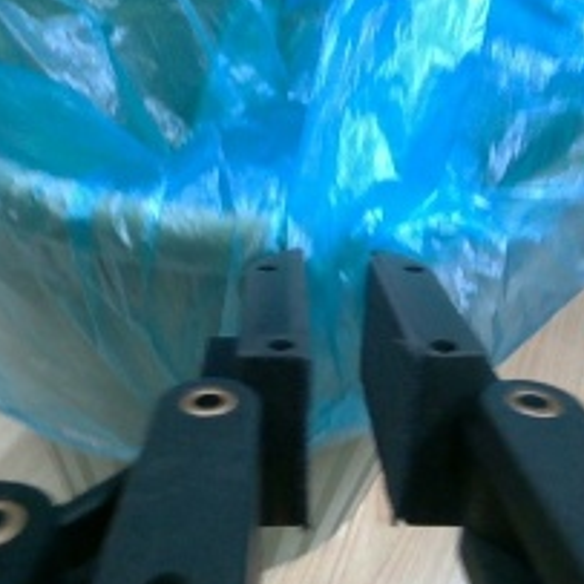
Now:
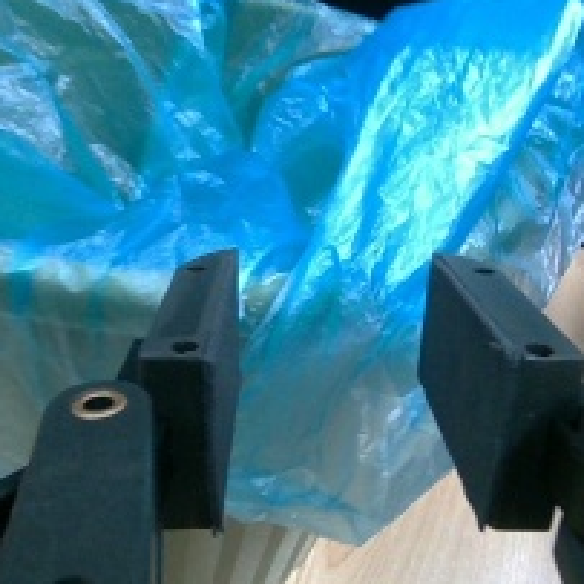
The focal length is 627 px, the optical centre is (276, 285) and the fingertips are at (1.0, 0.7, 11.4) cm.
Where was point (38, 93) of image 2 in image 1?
[94, 45]
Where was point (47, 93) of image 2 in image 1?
[102, 45]
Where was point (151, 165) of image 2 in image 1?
[203, 121]
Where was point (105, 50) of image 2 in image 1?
[159, 2]
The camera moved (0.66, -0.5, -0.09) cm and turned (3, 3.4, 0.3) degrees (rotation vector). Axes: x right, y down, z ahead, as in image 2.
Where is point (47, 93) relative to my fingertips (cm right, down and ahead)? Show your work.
Same point in image 1: (102, 45)
Lens distortion: small
With the camera's turn undone = (102, 45) rotated by (-3, -3.4, -0.3) degrees = (64, 79)
Parallax in x = 64 - 47 = 17 px
Pixels from centre = 64 - 276 = -212 px
Depth = (focal length * move right - pixels from centre * move ahead) / parallax = (627 * 0.66 - (-212) * (-0.09)) / 17 = (413.82 - 19.08) / 17 = 394.74 / 17 = 23.2 cm
Right of the camera = (x - centre x) * depth / focal length = (47 - 276) * 23.2 / 627 = -8.5 cm
Down from the camera = (y - centre y) * depth / focal length = (93 - 285) * 23.2 / 627 = -7.1 cm
Offset = (right, down, depth) - fingertips = (-8.5, -7.1, 23.2) - (1.0, 0.7, 11.4) = (-9.5, -7.8, 11.8) cm
Would the fingertips close on that exact spot? no
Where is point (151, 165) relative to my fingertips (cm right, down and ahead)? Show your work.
Same point in image 1: (203, 121)
Lens distortion: small, but the shift is too small to rely on once the turn is undone
Depth ≈ 26.0 cm
Right of the camera = (x - centre x) * depth / focal length = (151 - 276) * 26.0 / 627 = -5.2 cm
Down from the camera = (y - centre y) * depth / focal length = (165 - 285) * 26.0 / 627 = -5.0 cm
Offset = (right, down, depth) - fingertips = (-5.2, -5.0, 26.0) - (1.0, 0.7, 11.4) = (-6.2, -5.7, 14.6) cm
Would the fingertips close on that exact spot? no
